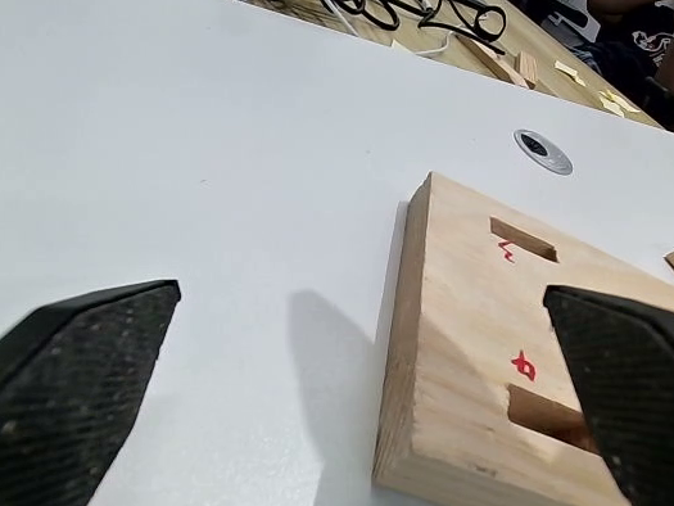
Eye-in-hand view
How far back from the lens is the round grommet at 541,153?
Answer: 0.352 m
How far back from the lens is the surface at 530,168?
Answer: 0.324 m
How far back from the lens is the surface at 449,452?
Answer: 0.104 m
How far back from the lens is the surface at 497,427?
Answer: 0.113 m
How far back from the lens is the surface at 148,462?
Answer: 0.103 m
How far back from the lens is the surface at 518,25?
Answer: 0.830 m
